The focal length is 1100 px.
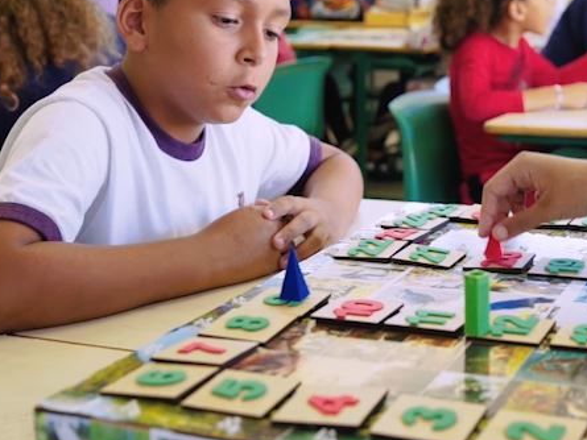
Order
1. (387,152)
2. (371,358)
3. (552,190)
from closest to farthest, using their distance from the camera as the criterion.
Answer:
(371,358)
(552,190)
(387,152)

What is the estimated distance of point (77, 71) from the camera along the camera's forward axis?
258 cm

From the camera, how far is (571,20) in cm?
379

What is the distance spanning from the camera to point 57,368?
1089 mm

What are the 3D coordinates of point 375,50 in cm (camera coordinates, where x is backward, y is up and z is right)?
(-593, 92, 44)

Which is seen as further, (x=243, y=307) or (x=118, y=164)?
(x=118, y=164)

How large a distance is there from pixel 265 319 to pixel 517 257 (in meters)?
0.32

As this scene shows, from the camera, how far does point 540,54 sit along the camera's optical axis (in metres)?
3.93

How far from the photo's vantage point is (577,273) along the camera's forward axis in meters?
1.09

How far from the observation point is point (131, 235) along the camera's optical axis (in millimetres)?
1508

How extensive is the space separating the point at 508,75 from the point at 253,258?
6.66ft

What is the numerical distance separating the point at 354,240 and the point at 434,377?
437mm

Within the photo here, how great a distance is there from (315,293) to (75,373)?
0.23 meters

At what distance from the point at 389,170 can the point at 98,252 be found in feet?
15.0

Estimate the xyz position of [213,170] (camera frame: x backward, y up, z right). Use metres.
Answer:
(-1.60, 0.07, -0.11)

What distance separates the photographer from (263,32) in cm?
151

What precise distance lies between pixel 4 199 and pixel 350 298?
45 cm

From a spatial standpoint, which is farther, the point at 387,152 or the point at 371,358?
the point at 387,152

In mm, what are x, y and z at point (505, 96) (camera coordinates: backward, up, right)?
(-2962, 338, 579)

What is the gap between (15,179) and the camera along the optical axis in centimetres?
130

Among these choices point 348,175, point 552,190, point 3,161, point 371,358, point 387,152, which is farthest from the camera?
point 387,152

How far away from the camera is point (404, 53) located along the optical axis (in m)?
5.91

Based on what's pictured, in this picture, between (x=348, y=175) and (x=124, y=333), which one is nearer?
(x=124, y=333)
